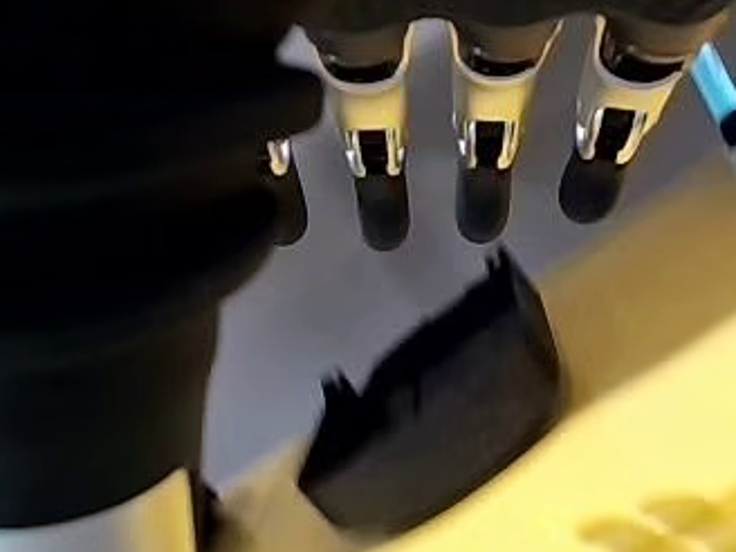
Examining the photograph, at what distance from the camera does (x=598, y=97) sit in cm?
14.4

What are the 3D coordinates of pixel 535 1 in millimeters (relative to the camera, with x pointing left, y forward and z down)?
(-19, 81, -30)

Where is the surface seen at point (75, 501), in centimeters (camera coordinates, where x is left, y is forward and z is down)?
(2.6, 6.5, 2.0)

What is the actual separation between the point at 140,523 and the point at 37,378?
2.0 centimetres

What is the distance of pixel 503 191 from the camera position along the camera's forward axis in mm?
181

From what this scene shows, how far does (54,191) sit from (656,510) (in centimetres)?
17.8

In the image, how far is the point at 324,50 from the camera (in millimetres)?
145

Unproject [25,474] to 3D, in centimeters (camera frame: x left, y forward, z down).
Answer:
(2.8, 6.2, 1.7)

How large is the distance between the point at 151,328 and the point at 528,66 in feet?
0.38

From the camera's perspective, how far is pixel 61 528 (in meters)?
0.07

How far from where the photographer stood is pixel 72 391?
5.9 cm

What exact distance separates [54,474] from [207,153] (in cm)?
3.0

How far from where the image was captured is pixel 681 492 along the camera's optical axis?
0.18m

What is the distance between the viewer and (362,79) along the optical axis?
6.04 inches

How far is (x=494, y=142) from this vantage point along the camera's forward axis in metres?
0.17

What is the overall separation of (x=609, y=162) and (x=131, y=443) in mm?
128

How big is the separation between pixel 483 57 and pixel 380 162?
0.132 feet

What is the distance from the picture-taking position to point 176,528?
0.07 metres
